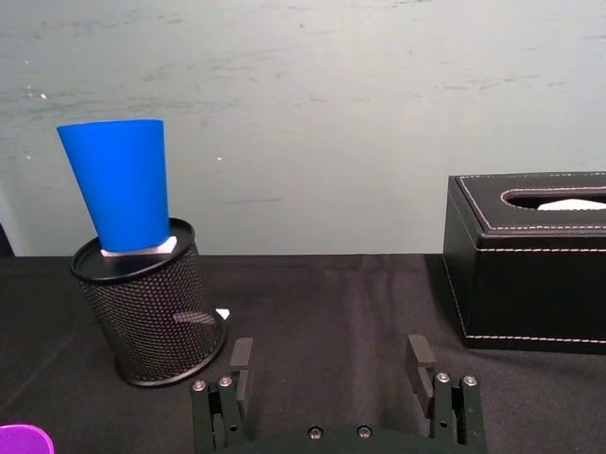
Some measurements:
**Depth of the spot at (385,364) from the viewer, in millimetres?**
Its depth is about 269 millimetres.

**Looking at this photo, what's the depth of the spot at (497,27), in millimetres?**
Around 554 millimetres.

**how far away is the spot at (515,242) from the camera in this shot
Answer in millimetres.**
That's 239 millimetres.

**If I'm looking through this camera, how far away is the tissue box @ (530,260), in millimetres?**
It's roughly 242 millimetres from the lens.

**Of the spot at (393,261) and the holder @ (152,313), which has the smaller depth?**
The holder @ (152,313) is nearer.

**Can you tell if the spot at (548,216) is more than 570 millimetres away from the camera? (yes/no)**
no

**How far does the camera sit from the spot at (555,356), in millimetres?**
Depth: 262 millimetres.

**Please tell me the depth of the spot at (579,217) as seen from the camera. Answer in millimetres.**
Roughly 252 millimetres.

